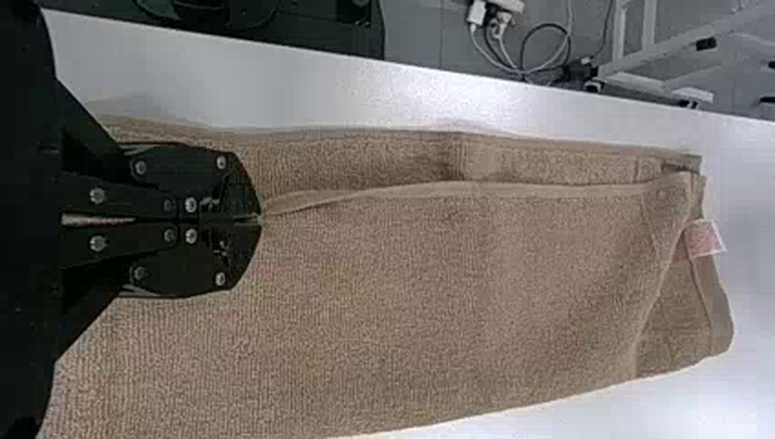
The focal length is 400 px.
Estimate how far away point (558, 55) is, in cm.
124.5
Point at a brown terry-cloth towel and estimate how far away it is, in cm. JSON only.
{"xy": [474, 282], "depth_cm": 25.2}
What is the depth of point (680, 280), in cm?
31.2
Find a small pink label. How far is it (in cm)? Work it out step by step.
Position in the image: (700, 233)
Edges: (699, 219), (707, 255)
Apparent span = √((707 − 699)² + (255 − 219)²) = 37 px
Real span ≈ 2.8 cm
Depth = focal length × real span / apparent span = 400 × 2.8 / 37 = 30.3 cm
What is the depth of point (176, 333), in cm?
20.0
